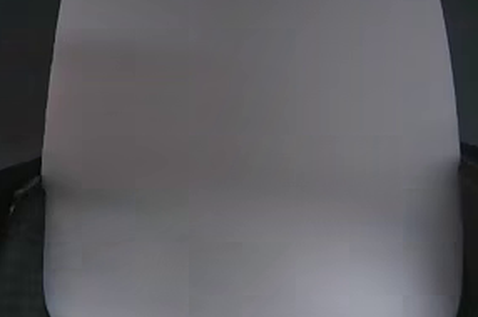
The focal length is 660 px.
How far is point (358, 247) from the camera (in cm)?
8.3
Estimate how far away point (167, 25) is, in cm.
9.5
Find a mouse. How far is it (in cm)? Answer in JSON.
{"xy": [249, 162], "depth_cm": 8.5}
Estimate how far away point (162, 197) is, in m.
0.083
